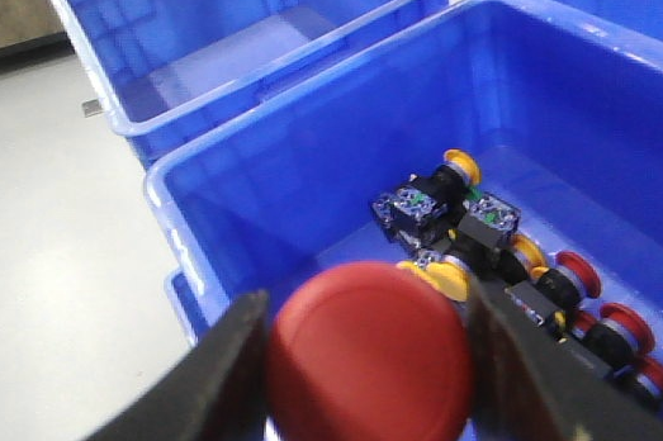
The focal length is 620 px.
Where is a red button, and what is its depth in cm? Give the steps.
Position in the image: (369, 365)
Opposite edges: (266, 372), (470, 372)
Size in pixels = 470 − 266 = 204 px
Physical size ≈ 3.5 cm
Distance = focal length × physical size / size in pixels = 620 × 3.5 / 204 = 10.6 cm
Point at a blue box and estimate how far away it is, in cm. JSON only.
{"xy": [629, 160], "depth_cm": 46.5}
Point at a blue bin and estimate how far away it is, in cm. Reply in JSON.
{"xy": [192, 27], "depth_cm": 88.4}
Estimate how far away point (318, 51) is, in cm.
52.2
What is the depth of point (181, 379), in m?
0.083
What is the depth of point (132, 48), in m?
0.862
